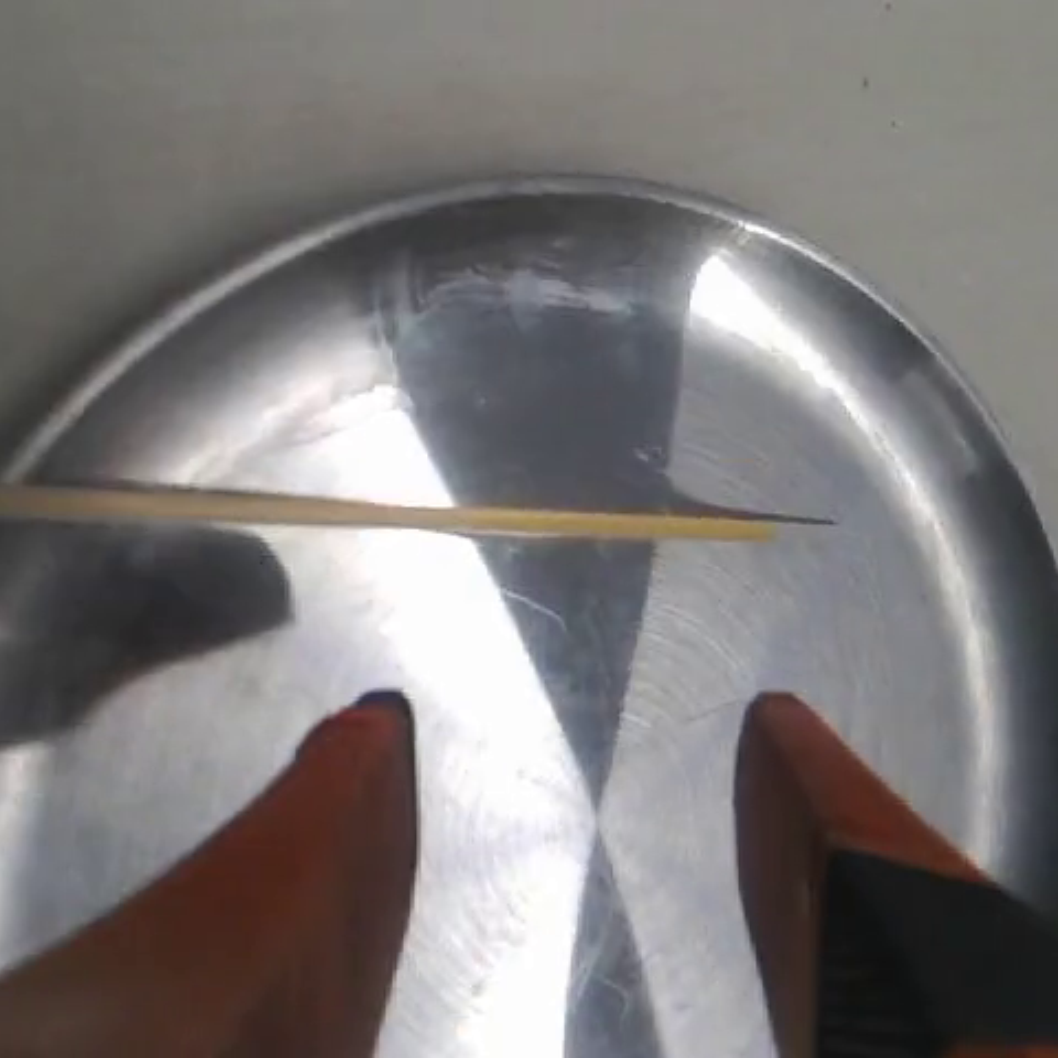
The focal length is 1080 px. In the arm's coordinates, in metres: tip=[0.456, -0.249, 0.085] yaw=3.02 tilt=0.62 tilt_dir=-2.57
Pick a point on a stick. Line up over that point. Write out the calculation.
Stick: at (355, 514)
Going straight down, the gripper lands at: (359, 669)
Offset right in the image: about -0.001 m
Offset up in the image: about 0.027 m
Image right, in the arm's axes = (cos(yaw), sin(yaw)) = (cos(3.02), sin(3.02)) = (-0.993, 0.121)
Image up, in the arm's axes = (-sin(yaw), cos(yaw)) = (-0.121, -0.993)
Move = offset right * image right + offset up * image up = -0.001 * (-0.993, 0.121) + 0.027 * (-0.121, -0.993) = (-0.002, -0.027) m
Goal = tip + move = (0.456, -0.249) + (-0.002, -0.027) = (0.454, -0.276) m
Length of the move = sqrt((-0.002)^2 + (-0.027)^2) = 0.027 m
Lined up already (within 0.02 m)? 0.027 >= 0.02, so no
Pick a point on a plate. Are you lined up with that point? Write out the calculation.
Plate: at (909, 505)
Going straight down, the gripper lands at: (359, 669)
Offset right in the image: about 0.127 m
Offset up in the image: about 0.029 m
Image right, in the arm's axes = (cos(yaw), sin(yaw)) = (cos(3.02), sin(3.02)) = (-0.993, 0.121)
Image up, in the arm's axes = (-sin(yaw), cos(yaw)) = (-0.121, -0.993)
Move = offset right * image right + offset up * image up = 0.127 * (-0.993, 0.121) + 0.029 * (-0.121, -0.993) = (-0.130, -0.013) m
Goal = tip + move = (0.456, -0.249) + (-0.130, -0.013) = (0.326, -0.262) m
Length of the move = sqrt((-0.130)^2 + (-0.013)^2) = 0.131 m
Lined up (within 0.02 m)? 0.131 >= 0.02, so no
